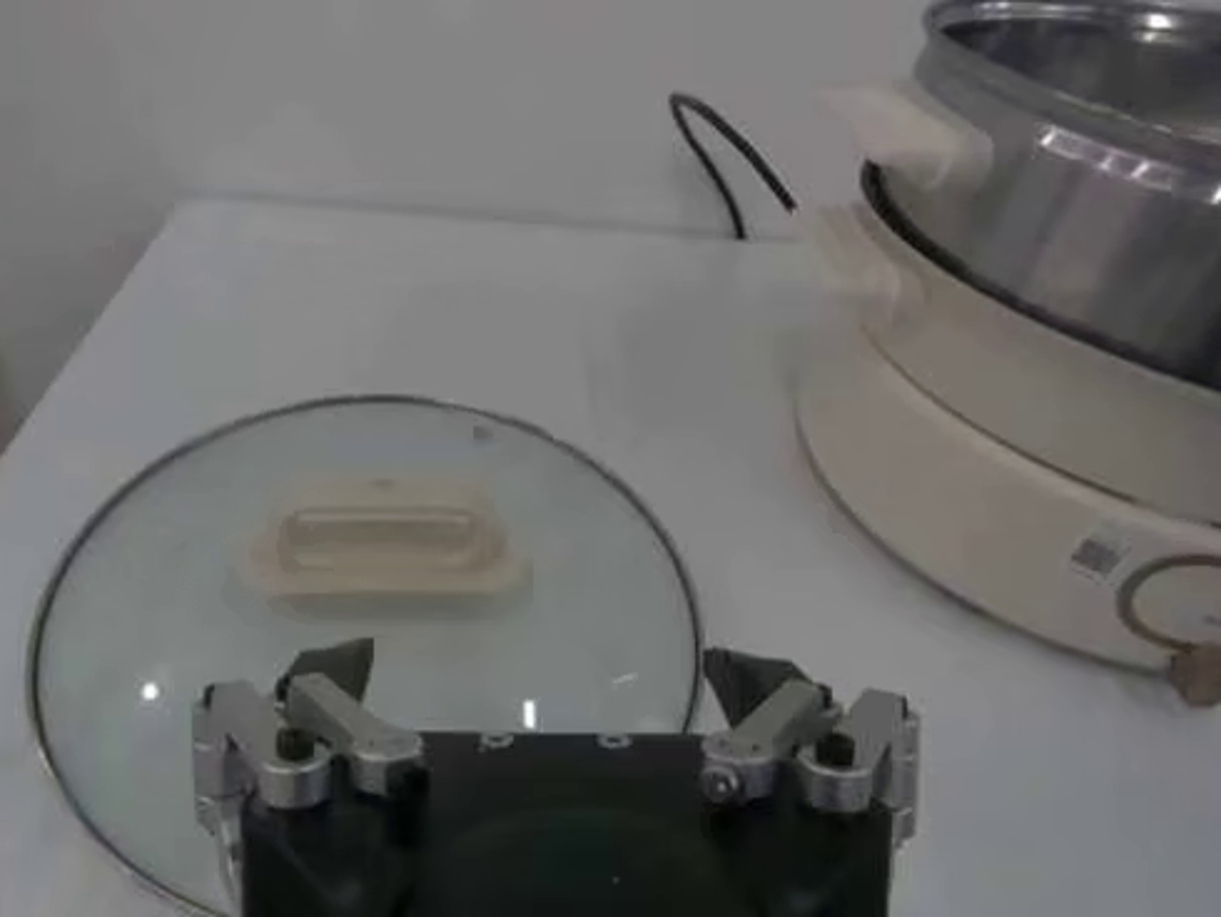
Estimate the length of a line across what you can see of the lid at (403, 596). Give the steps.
True size ≈ 28.4 cm
Edges: (41, 739), (641, 503)
Size in pixels = √((641 - 41)² + (739 - 503)²) = 645 px
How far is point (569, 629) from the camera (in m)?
0.363
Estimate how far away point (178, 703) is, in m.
0.317
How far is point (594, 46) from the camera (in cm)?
58.2
